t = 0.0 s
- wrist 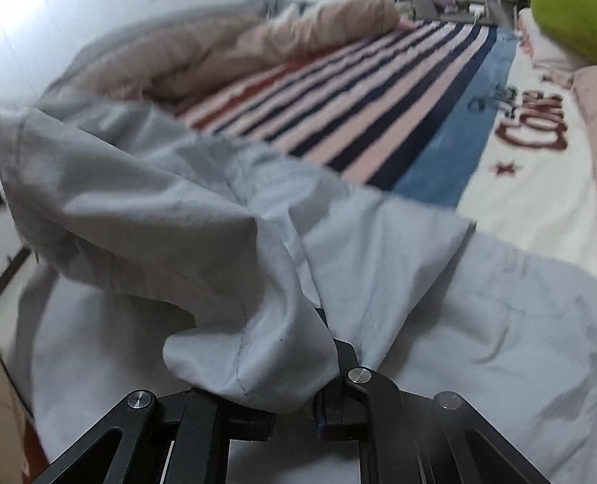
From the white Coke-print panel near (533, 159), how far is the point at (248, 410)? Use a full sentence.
The segment joining the white Coke-print panel near (533, 159) and the point at (248, 410) has a length of 14.1 inches.

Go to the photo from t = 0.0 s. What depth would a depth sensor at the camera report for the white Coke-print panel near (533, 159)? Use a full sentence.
Measured from the camera, the white Coke-print panel near (533, 159) is 9.8 inches away.

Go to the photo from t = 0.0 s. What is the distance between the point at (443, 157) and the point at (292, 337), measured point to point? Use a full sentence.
Between the point at (443, 157) and the point at (292, 337), the distance is 11.6 inches.

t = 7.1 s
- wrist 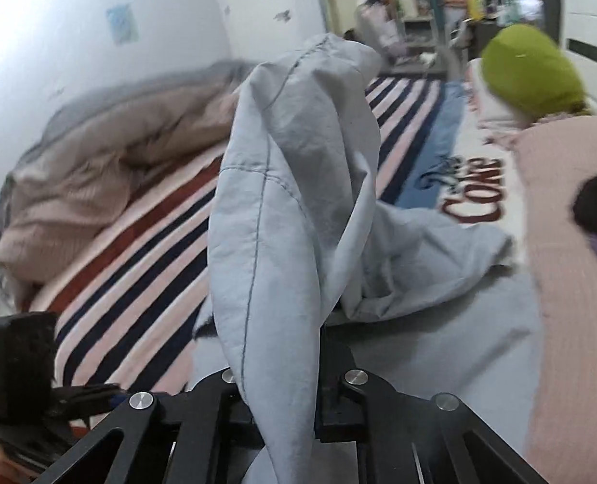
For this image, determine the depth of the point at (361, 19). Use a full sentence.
The z-distance from the camera to the point at (361, 19) is 56.0 inches.

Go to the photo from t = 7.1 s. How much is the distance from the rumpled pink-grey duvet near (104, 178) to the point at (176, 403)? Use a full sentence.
The straight-line distance between the rumpled pink-grey duvet near (104, 178) and the point at (176, 403) is 26.3 inches.

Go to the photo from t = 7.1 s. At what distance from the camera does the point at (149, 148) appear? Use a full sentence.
Along the camera's viewing axis, the point at (149, 148) is 28.2 inches out.

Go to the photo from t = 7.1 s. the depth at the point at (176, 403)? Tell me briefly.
The point at (176, 403) sits 2.8 inches from the camera.

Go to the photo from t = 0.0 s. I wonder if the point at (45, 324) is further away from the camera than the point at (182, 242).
yep

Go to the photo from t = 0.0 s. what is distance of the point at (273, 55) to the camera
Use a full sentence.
The z-distance from the camera to the point at (273, 55) is 26.7 inches.

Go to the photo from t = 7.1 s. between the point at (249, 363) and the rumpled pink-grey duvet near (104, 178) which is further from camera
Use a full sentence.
In terms of distance to the camera, between the point at (249, 363) and the rumpled pink-grey duvet near (104, 178) the larger belongs to the rumpled pink-grey duvet near (104, 178).

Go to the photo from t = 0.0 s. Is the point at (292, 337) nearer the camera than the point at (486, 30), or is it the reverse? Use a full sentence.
Comparing the point at (292, 337) with the point at (486, 30), the nearer to the camera is the point at (292, 337).

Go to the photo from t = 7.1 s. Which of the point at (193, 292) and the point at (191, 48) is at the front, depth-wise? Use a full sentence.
For the point at (193, 292) versus the point at (191, 48), closer to the camera is the point at (193, 292).

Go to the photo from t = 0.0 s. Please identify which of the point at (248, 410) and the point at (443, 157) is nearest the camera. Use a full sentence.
Out of the point at (248, 410) and the point at (443, 157), closest to the camera is the point at (248, 410).

